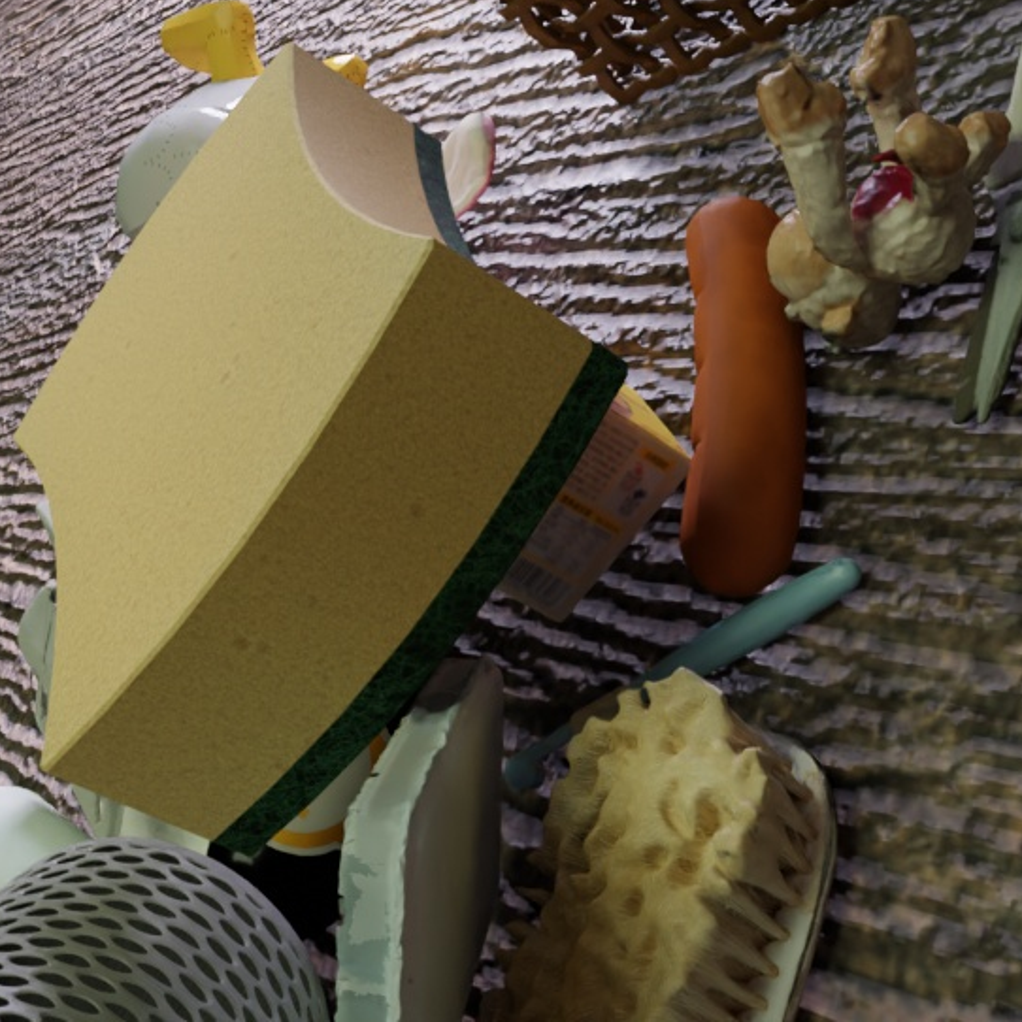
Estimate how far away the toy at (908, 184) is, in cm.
57.4
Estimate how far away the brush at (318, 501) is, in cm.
59.4
